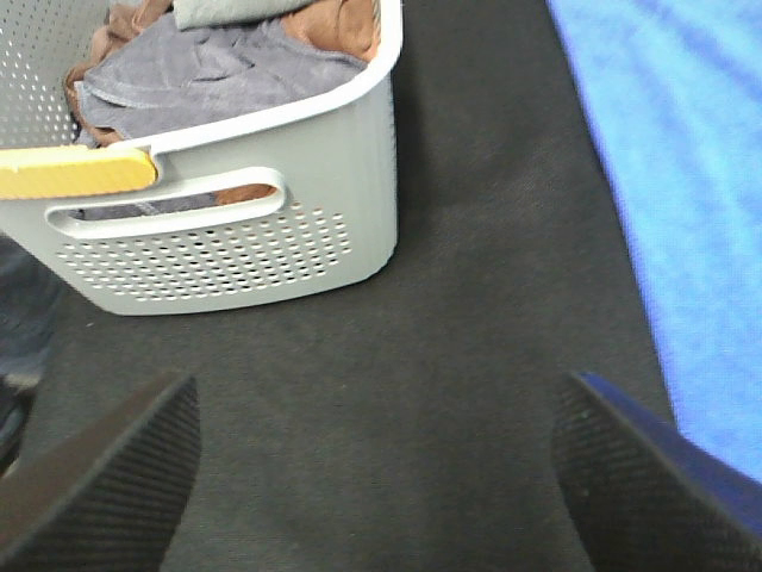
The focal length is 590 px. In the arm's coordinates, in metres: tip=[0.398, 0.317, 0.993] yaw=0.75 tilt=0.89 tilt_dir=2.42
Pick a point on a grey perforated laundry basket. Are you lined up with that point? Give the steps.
Grey perforated laundry basket: pixel (238, 203)
Going straight down, the gripper lands at: (415, 535)
Gap right in the image ≈ -0.087 m
Gap up in the image ≈ 0.149 m
Image right, in the arm's axes = (cos(yaw), sin(yaw)) = (cos(0.75), sin(0.75)) = (0.732, 0.682)
Image up, in the arm's axes = (-sin(yaw), cos(yaw)) = (-0.682, 0.732)
Move = gap right * image right + gap up * image up = -0.087 * (0.732, 0.682) + 0.149 * (-0.682, 0.732) = (-0.165, 0.050) m
New position = tip + move = (0.398, 0.317) + (-0.165, 0.050) = (0.233, 0.367) m
Length of the move = sqrt((-0.165)^2 + 0.050^2) = 0.172 m
Lined up (within 0.02 m)? 0.172 >= 0.02, so no
